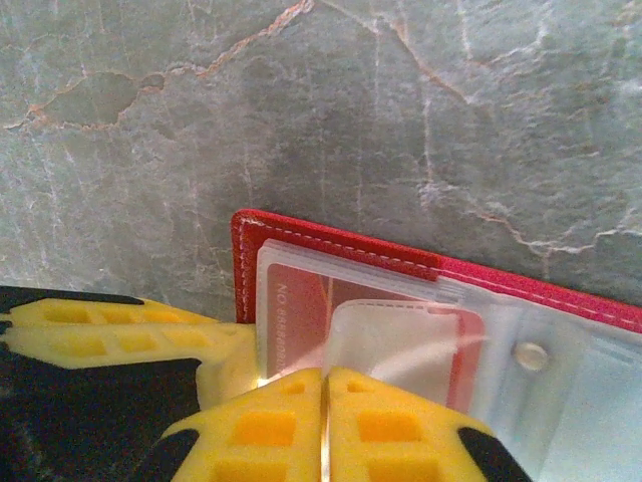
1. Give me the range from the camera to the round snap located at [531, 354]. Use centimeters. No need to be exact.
8 centimeters
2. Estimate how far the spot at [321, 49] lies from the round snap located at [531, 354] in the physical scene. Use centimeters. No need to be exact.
8 centimeters
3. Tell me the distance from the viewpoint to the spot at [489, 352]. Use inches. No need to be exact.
3 inches
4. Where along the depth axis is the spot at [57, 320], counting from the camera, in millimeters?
96 millimeters
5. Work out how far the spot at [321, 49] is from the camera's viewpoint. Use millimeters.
91 millimeters
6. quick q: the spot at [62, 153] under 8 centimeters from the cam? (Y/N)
N
